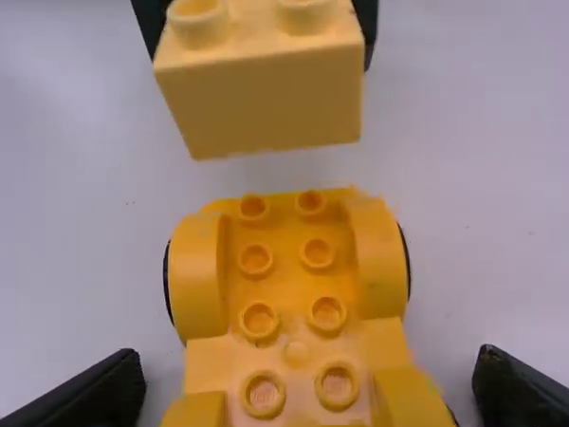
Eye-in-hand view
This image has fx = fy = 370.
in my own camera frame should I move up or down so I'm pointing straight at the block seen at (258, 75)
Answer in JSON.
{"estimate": "up"}
